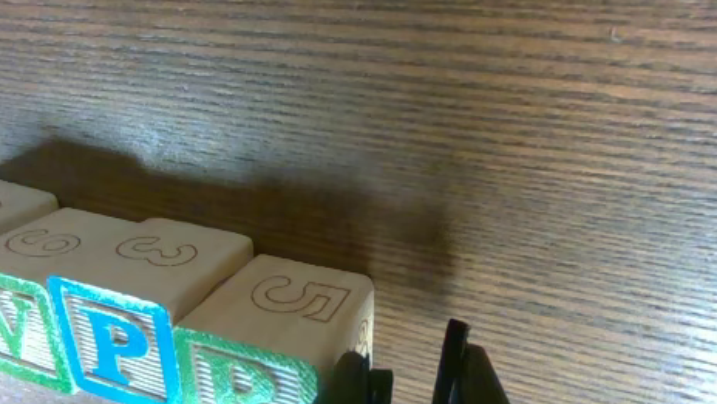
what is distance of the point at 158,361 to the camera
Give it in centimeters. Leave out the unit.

10.1

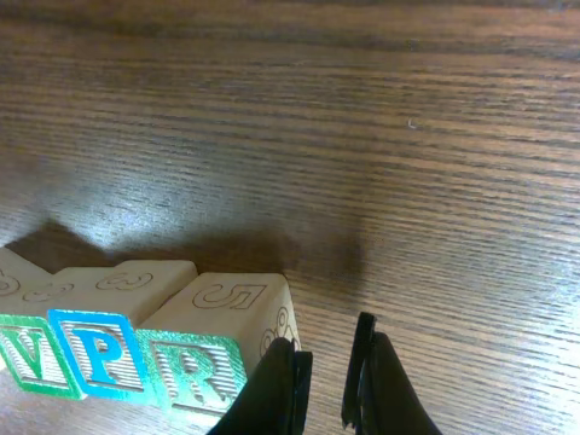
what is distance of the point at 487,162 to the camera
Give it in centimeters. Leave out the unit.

8.5

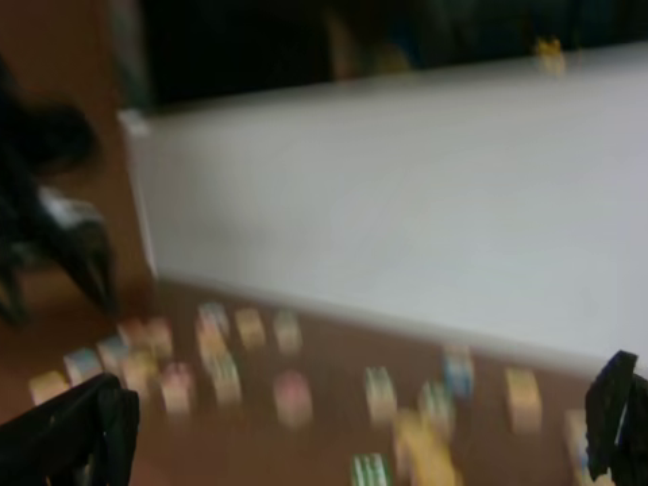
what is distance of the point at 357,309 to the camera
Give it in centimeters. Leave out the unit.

78.8

